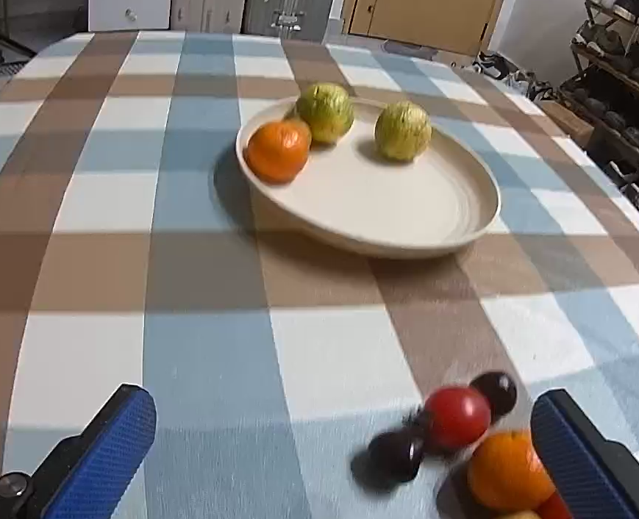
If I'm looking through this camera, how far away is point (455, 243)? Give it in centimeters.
30.4 centimeters.

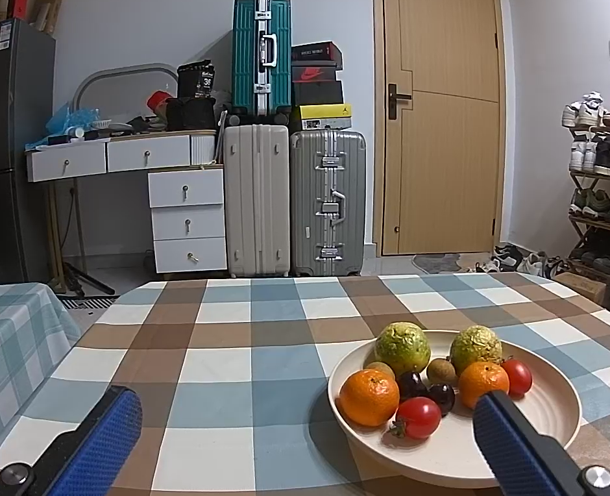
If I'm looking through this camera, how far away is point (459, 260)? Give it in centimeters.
301.6 centimeters.

